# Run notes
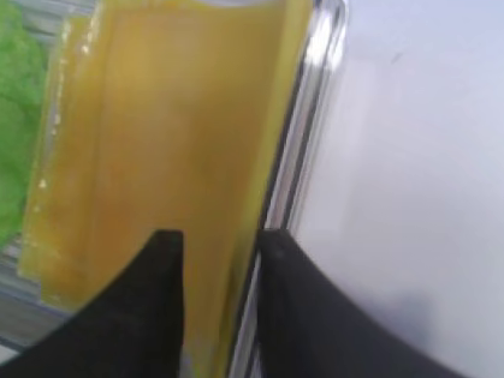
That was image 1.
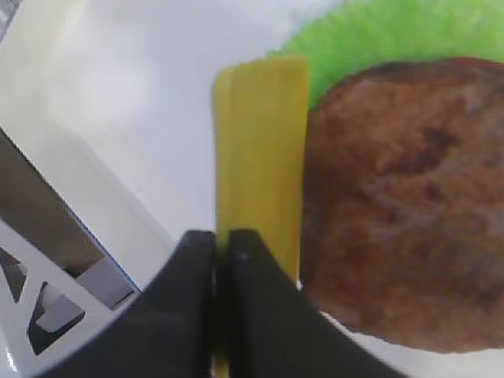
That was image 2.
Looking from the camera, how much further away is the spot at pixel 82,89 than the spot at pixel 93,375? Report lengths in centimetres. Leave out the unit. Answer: 21.5
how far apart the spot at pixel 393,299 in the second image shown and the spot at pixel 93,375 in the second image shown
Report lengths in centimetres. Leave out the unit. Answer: 13.4
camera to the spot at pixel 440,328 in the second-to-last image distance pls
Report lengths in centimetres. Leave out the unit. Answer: 18.5
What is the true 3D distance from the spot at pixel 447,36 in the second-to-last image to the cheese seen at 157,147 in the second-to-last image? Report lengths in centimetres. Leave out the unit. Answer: 9.3
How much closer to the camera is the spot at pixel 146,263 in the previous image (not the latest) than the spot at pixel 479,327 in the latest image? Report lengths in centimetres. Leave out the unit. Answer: 7.3
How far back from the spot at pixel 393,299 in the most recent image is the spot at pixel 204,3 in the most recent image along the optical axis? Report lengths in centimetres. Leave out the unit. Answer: 5.9
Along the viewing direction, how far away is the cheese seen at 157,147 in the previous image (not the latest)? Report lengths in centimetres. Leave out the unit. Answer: 16.1
